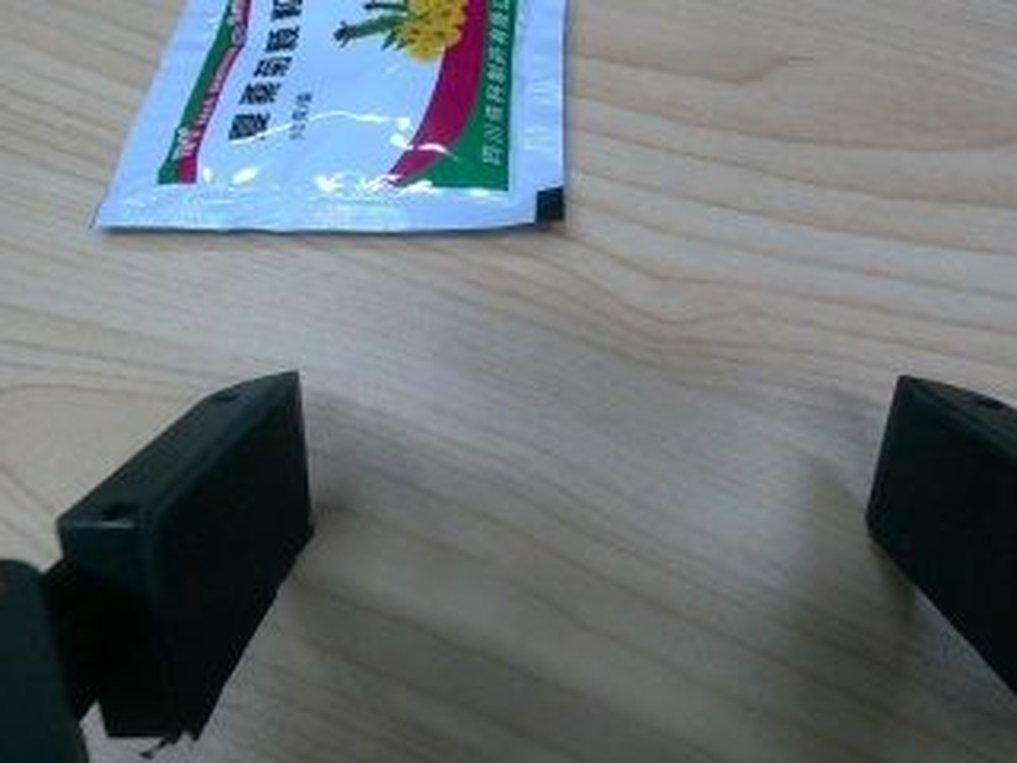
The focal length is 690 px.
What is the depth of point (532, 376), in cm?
11.3
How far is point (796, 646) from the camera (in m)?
0.097
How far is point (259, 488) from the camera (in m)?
0.077
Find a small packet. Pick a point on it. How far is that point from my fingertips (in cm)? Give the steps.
Where the fingertips would meet: at (574, 421), depth ≈ 11.2 cm
Small packet: at (344, 116), depth ≈ 13.0 cm
Ahead = object depth - fingertip depth = 13.0 - 11.2 = 1.8 cm
Right of the fingertips ≈ -4.2 cm
Down from the fingertips ≈ -5.7 cm
Total distance = √(ahead² + right² + down²) = √(1.8² + (-4.2)² + (-5.7)²) = 7.3 cm
